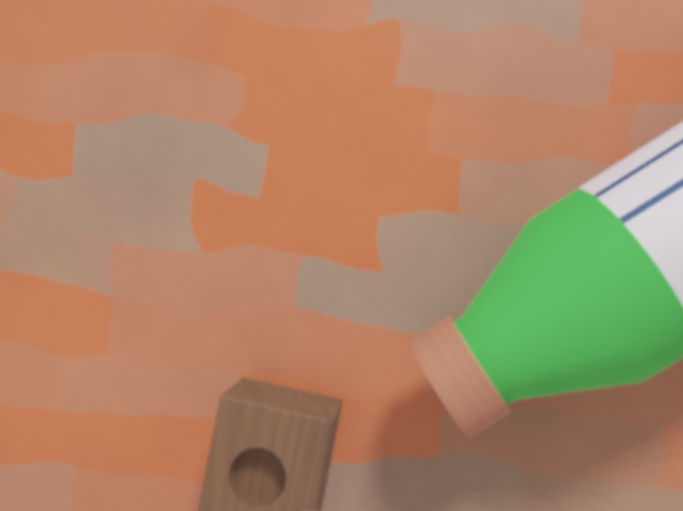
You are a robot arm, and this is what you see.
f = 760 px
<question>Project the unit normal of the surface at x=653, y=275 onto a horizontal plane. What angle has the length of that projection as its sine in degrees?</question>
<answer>1</answer>
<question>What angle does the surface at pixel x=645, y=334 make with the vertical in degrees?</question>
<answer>65</answer>
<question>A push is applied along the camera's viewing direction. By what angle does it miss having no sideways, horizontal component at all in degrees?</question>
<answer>6</answer>
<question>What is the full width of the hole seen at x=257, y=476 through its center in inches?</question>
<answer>0.6</answer>
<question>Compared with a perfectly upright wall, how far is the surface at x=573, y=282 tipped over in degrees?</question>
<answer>60</answer>
